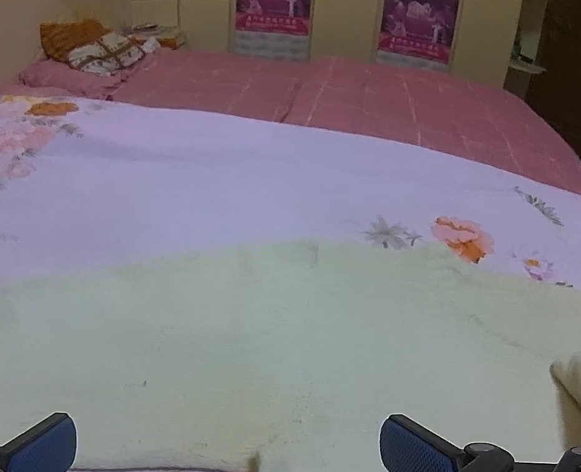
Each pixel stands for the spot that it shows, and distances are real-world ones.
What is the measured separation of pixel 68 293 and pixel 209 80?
4.935ft

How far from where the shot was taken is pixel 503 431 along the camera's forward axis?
213 mm

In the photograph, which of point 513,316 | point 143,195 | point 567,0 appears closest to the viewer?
point 513,316

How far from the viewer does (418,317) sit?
27.6 cm

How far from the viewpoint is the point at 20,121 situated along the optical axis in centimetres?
42.3

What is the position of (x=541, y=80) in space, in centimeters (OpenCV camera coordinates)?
(169.4, -108.9, 270.7)

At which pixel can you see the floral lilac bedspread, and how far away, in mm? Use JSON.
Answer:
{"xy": [43, 200], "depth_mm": 334}

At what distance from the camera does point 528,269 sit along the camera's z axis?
0.341 metres

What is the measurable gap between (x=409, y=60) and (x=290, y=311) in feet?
7.893

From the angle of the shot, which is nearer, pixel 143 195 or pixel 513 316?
pixel 513 316

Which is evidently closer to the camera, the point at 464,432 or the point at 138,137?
the point at 464,432

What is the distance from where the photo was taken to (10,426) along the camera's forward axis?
0.182 metres

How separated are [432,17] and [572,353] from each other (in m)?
2.364

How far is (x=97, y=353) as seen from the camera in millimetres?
228

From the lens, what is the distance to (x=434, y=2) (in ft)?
7.057

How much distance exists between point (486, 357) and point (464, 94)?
1.669 meters

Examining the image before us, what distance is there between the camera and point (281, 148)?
44.3cm

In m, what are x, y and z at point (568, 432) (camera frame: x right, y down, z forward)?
(0.165, 0.104, 0.219)
